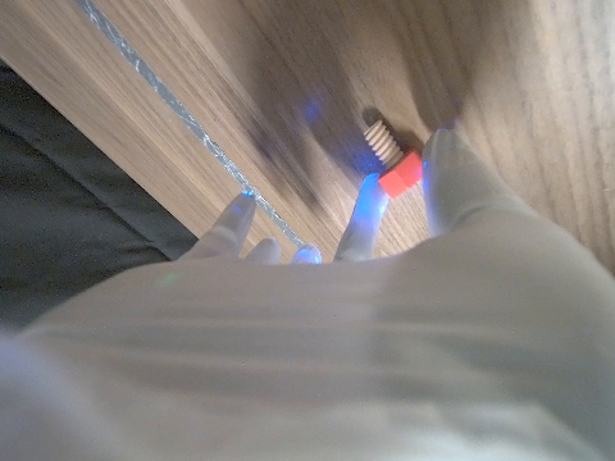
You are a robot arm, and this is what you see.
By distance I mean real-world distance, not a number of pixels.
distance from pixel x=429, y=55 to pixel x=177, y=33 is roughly 0.15m
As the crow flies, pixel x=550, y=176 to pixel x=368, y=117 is 0.08m.
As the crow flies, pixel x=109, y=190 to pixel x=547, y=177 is 0.49m.
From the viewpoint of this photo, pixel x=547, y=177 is 0.12m away.
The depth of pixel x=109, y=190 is 0.42m.
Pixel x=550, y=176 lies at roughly 0.12m from the camera.
